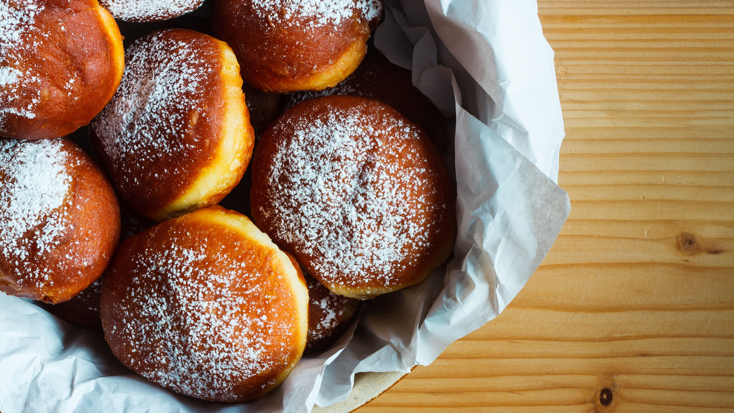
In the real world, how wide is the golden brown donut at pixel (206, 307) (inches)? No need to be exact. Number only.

3

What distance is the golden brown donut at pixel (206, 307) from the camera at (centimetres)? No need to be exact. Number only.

26

